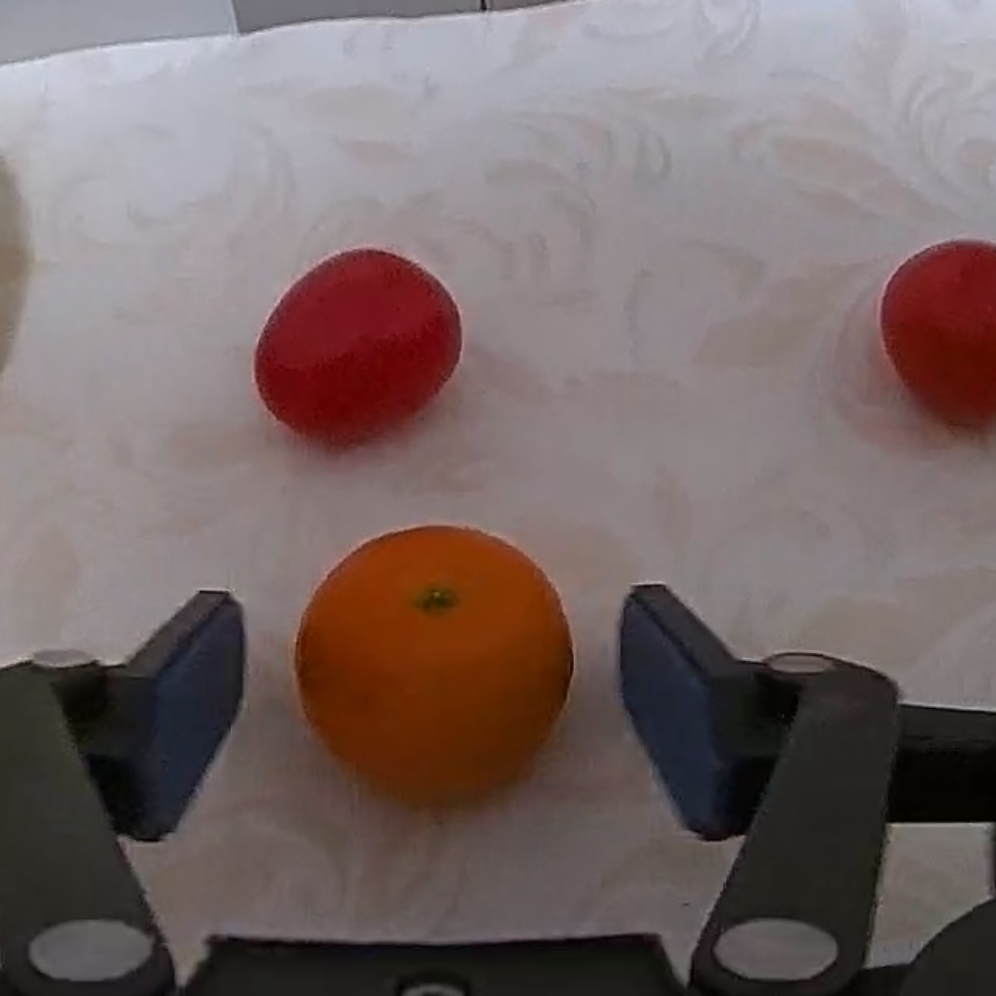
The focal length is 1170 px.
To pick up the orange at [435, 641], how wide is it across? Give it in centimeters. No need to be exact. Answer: Approx. 4cm.
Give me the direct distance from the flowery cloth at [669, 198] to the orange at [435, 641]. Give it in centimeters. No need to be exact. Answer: Approx. 13cm.
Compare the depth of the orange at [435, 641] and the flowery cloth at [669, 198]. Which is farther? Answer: The flowery cloth.
